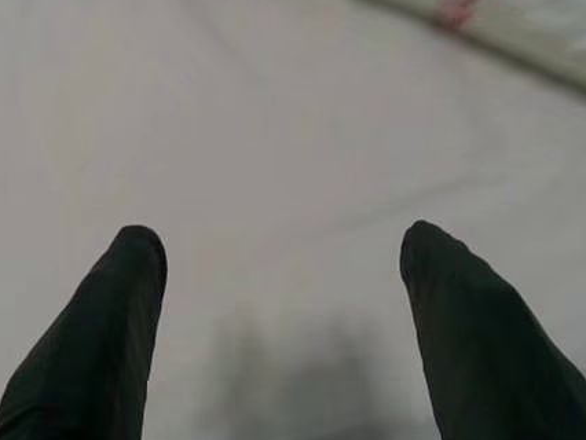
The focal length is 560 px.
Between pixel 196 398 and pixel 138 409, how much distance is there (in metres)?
0.241

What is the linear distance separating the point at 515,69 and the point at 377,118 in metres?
0.099

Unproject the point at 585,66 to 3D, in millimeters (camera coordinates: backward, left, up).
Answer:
(-344, -174, 92)

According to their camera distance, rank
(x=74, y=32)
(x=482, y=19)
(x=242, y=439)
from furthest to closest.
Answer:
(x=74, y=32) → (x=482, y=19) → (x=242, y=439)

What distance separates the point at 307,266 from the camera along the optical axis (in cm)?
33.5

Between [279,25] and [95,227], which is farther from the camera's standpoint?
[279,25]

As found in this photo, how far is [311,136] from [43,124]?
0.636 ft

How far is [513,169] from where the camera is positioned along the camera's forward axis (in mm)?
354

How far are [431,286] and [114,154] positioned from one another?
12.53 inches

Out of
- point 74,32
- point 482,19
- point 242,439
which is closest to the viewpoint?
point 242,439

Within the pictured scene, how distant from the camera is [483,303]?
0.265 ft

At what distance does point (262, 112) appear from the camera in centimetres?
38.1

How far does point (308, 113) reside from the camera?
37.8 centimetres

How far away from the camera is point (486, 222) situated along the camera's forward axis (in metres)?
0.341

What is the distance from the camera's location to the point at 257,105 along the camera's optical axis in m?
0.384

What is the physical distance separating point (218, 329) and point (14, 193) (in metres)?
0.171

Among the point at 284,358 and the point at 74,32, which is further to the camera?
the point at 74,32

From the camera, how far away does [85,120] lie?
0.386 metres

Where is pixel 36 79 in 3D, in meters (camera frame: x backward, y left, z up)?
(-0.406, 0.196, 0.108)

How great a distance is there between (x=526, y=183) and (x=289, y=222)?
0.144 m

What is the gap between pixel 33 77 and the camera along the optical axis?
40.7cm

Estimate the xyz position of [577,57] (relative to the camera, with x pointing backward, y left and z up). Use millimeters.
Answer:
(-341, -167, 97)
